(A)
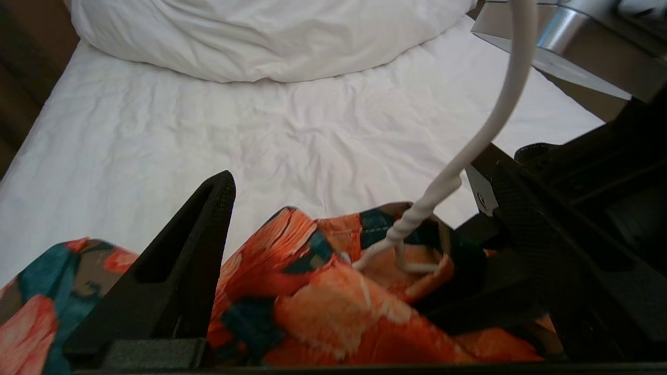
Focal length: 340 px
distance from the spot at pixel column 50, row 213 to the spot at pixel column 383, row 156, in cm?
59.2
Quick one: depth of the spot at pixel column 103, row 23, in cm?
89.2
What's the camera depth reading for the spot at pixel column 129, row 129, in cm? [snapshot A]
73.2
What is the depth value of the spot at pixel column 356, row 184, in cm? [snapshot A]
58.6
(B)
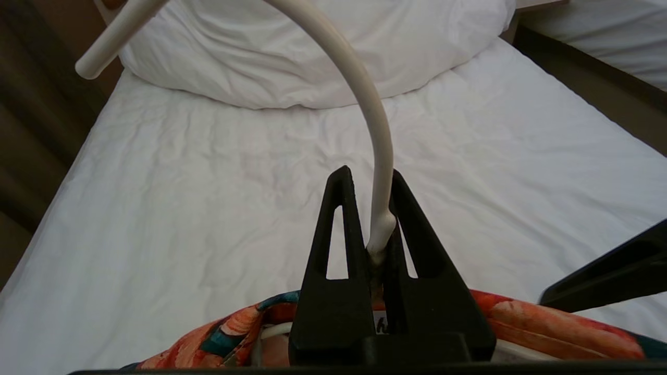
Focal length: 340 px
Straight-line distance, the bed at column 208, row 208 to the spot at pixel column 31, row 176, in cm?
126.1
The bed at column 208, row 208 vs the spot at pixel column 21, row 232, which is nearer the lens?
bed at column 208, row 208
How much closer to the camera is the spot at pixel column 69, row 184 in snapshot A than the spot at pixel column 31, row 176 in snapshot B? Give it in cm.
75.9
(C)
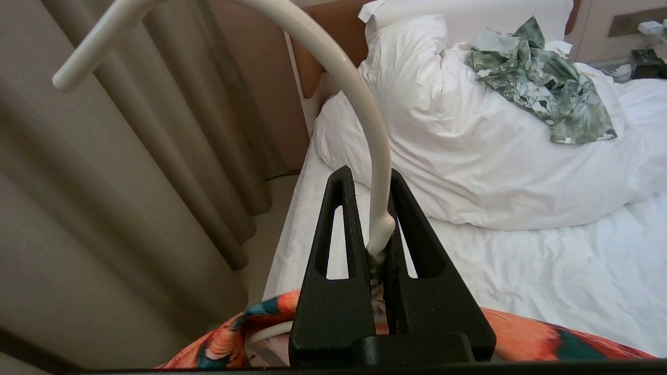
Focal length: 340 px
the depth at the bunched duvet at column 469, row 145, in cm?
89.7
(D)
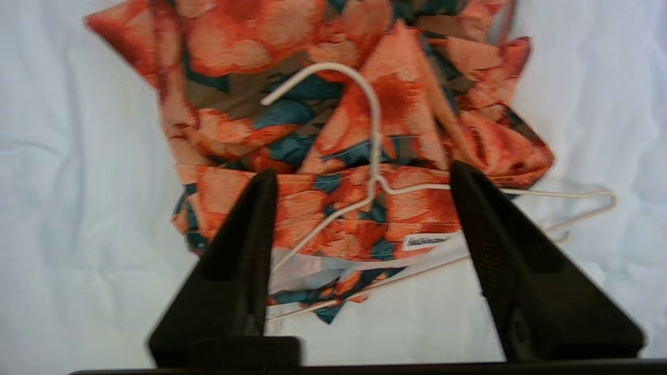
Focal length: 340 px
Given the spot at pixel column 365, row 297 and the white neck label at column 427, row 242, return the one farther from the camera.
spot at pixel column 365, row 297
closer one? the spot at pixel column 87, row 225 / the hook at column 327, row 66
hook at column 327, row 66
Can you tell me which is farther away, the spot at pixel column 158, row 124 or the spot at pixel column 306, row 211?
spot at pixel column 158, row 124
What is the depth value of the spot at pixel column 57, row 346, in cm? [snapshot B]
47.7
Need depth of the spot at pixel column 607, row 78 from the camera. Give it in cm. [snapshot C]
110.5
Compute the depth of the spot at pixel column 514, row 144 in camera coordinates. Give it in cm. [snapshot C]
86.1
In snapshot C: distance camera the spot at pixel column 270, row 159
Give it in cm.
223.1
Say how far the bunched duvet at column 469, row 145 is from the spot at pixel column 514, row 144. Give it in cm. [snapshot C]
10.8
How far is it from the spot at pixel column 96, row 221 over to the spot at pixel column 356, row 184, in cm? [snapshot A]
44.6
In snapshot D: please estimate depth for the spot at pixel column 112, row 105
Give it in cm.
31.2
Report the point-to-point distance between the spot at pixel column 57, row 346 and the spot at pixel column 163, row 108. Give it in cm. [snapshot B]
62.0
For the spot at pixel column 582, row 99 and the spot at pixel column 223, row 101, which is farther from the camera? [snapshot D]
spot at pixel column 582, row 99
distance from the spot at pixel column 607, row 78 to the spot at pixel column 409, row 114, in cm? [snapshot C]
72.6
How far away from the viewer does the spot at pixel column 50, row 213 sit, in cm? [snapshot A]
58.5
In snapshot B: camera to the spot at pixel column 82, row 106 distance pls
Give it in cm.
175.6
